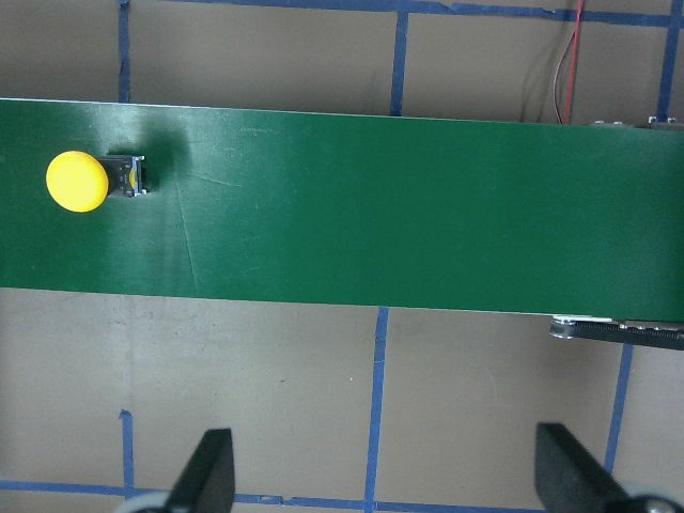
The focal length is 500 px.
For alignment with the yellow button located at (77,179), what lateral step should the arm take? (Unit: mm)
=> Probably 192 mm left.
As viewed from the wrist camera, by how much is the yellow button located at (77,179) above or below the gripper's line? (Unit: mm)
=> A correction of 90 mm up.
Forward distance along the tool axis, fingertips to the yellow button located at (77,179)? (Unit: mm)
=> 184 mm along the approach axis.
